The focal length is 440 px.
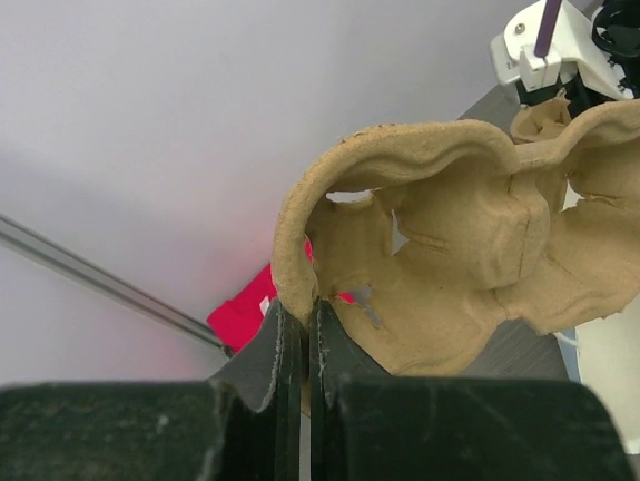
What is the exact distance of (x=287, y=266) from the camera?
0.118m

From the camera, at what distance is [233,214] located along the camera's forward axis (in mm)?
768

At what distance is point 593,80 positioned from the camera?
0.257 m

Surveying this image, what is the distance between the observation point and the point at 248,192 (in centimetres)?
75.5

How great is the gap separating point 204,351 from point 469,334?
2.408ft

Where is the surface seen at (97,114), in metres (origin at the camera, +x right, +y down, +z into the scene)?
(-0.297, -0.168, 0.579)

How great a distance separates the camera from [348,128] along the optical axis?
771mm

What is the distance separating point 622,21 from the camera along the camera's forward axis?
0.710 m

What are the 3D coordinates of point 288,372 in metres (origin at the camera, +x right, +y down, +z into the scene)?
(-0.006, 0.025, 0.083)

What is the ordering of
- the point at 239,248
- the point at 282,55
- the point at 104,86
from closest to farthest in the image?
the point at 104,86 < the point at 282,55 < the point at 239,248

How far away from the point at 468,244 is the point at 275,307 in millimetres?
75

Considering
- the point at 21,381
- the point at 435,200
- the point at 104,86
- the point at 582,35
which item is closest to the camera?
the point at 435,200

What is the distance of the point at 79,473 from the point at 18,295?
63.2cm

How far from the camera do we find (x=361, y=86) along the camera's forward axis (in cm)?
73.4

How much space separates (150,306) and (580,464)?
2.645 ft

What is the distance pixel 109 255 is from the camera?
70.4 cm

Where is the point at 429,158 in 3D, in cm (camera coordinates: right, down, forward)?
(3.2, -2.4, 12.8)

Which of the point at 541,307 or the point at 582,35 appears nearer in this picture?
the point at 541,307

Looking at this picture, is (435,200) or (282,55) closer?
(435,200)

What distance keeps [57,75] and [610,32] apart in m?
0.573

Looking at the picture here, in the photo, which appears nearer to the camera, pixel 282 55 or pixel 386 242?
pixel 386 242

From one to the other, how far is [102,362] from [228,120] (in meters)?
0.390

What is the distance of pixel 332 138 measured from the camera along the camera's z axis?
30.24 inches
